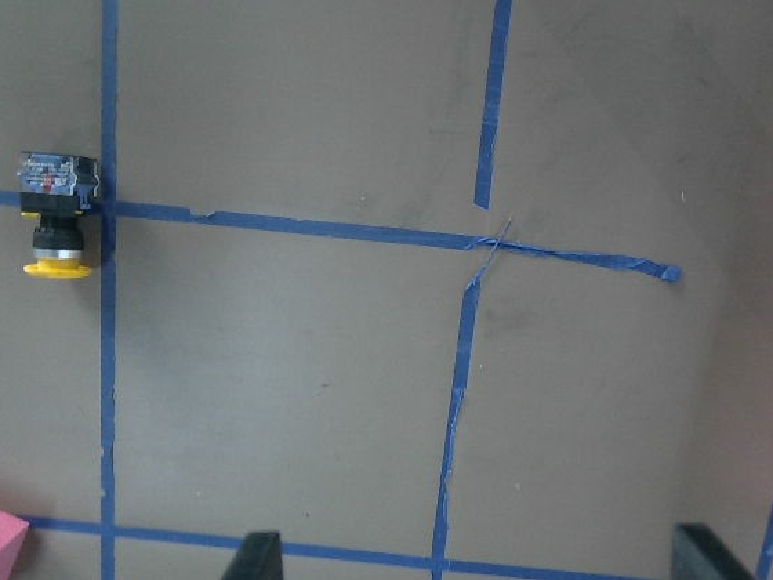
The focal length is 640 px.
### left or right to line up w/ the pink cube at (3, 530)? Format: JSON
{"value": "left"}

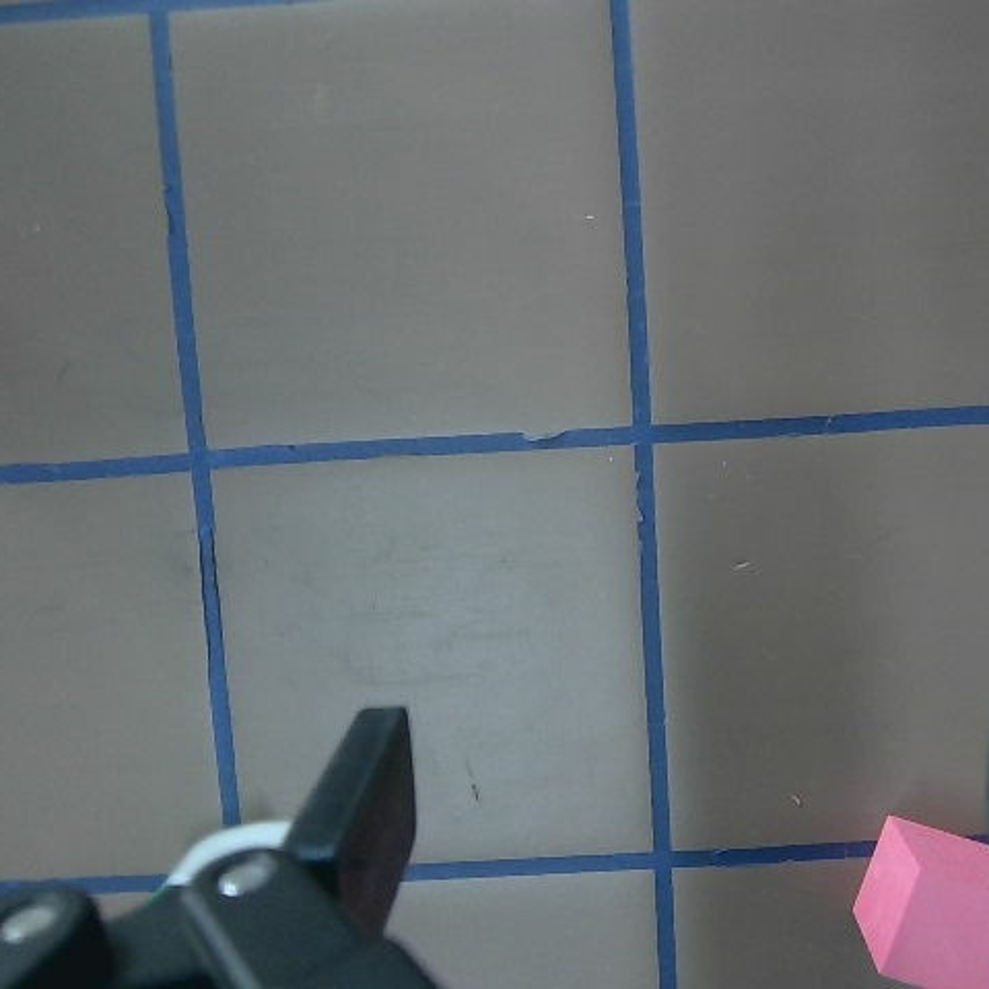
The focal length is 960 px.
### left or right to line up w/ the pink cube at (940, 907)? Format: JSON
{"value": "right"}

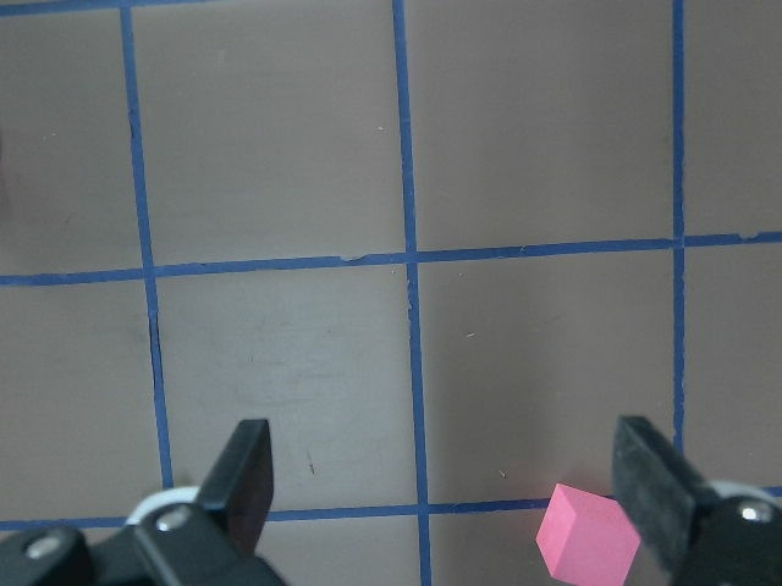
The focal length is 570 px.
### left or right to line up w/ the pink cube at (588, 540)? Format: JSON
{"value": "right"}

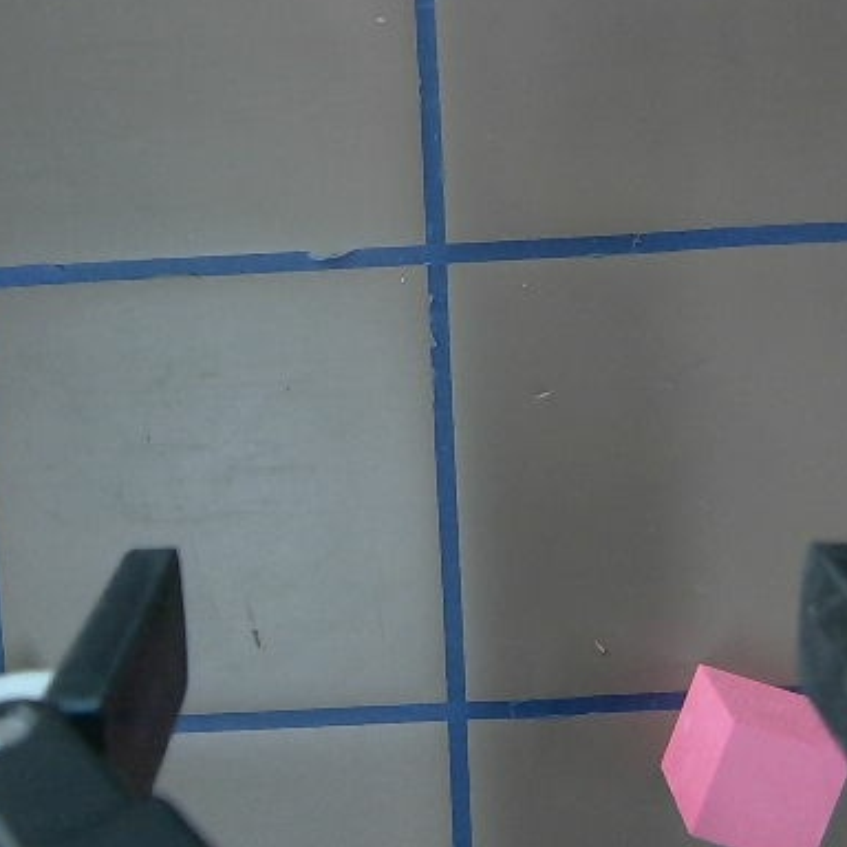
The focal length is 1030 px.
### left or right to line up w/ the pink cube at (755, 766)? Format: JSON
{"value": "right"}

